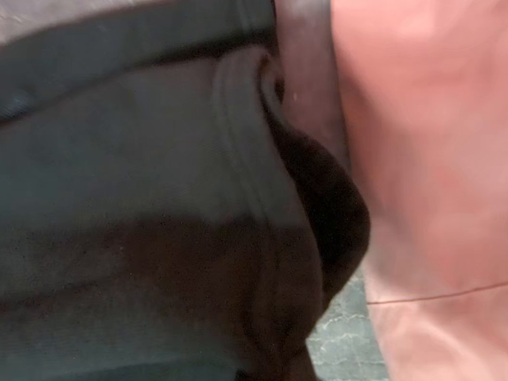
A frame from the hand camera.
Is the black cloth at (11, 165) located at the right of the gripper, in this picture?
No
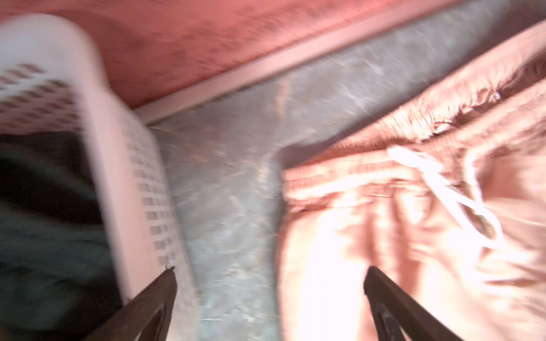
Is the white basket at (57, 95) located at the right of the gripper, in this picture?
No
